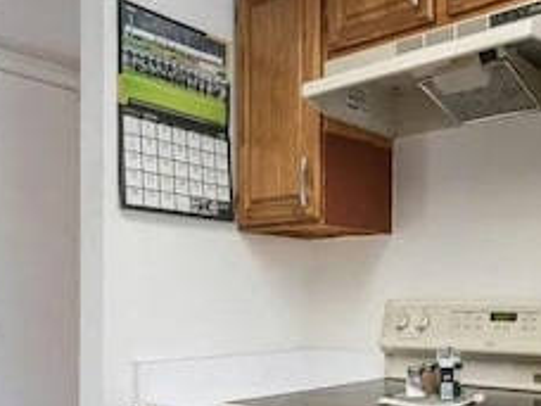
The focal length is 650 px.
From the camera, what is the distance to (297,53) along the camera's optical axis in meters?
2.01

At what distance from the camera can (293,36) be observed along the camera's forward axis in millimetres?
2045

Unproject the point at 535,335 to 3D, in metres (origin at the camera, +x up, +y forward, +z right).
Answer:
(-0.33, 1.52, 0.67)

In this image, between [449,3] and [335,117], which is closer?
[449,3]

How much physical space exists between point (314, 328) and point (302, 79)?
0.87m

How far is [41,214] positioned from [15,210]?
3.8 inches

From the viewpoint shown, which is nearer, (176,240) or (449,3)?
(449,3)

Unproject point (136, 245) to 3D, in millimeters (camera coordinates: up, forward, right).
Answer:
(-134, 1967, -348)

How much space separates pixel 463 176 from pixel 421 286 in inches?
14.4

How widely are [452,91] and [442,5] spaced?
0.20 meters

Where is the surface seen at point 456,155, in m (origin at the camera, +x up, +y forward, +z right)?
(0.15, 1.94, 0.57)

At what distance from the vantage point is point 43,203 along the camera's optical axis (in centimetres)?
306

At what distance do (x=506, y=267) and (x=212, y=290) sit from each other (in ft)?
3.04

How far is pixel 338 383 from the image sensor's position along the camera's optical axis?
196 centimetres

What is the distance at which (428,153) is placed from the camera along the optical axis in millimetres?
2038

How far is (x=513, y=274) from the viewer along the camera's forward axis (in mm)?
1727

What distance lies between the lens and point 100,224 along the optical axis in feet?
6.32

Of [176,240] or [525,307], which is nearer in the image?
[525,307]

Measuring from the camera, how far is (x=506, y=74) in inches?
59.7

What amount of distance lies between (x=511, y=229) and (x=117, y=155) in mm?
1098

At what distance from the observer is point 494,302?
164 cm
